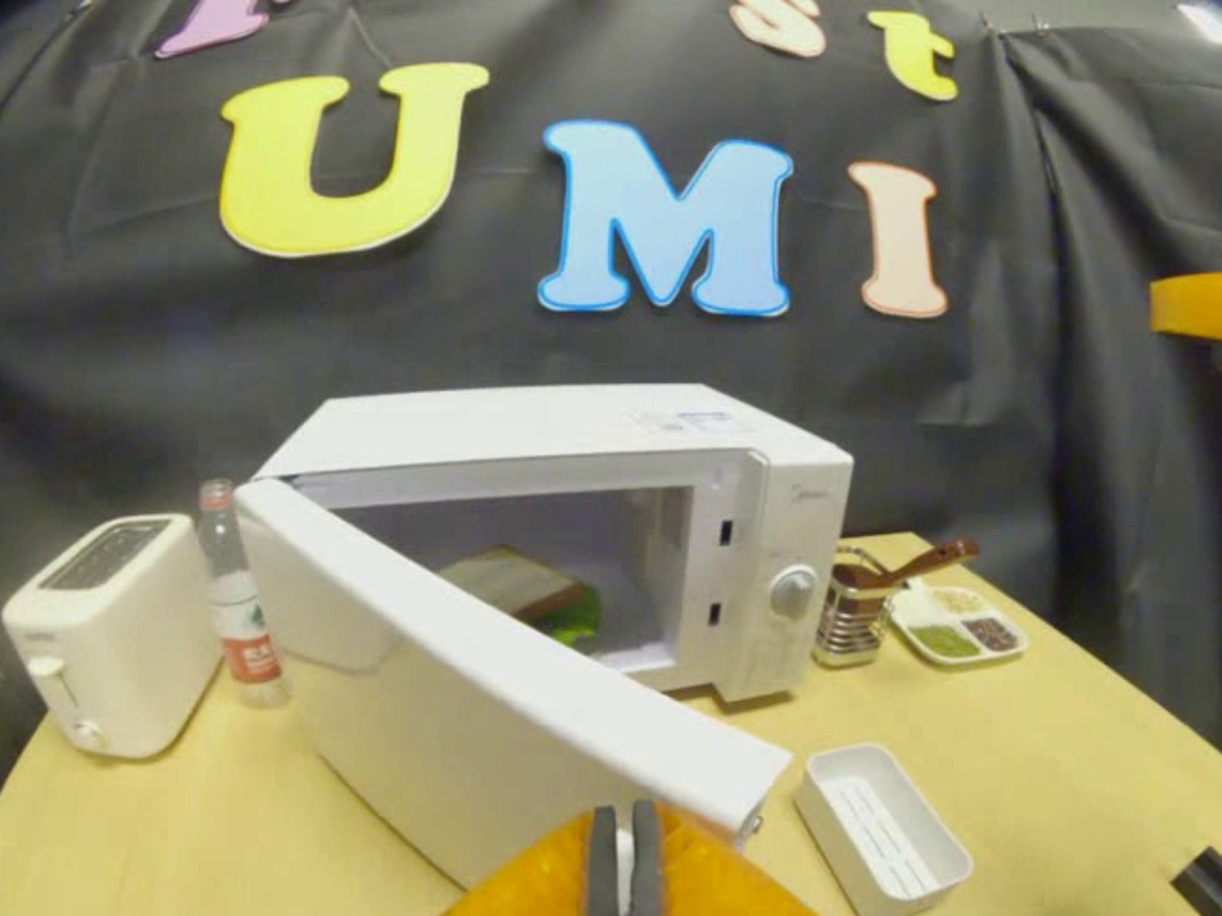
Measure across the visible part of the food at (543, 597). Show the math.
Physical size ~ 15.1 cm
Opposite edges: (465, 558), (597, 624)
Size in the image = sqrt((597 - 465)**2 + (624 - 558)**2) = 148 px
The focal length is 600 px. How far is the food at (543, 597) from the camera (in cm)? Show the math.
Depth = focal length * physical size / size in the image = 600 * 15.1 / 148 = 61.2 cm
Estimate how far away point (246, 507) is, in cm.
29.3
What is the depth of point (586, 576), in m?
0.639
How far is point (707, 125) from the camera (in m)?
0.649
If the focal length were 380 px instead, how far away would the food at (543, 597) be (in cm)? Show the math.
Depth = focal length * physical size / size in the image = 380 * 15.1 / 148 = 38.8 cm
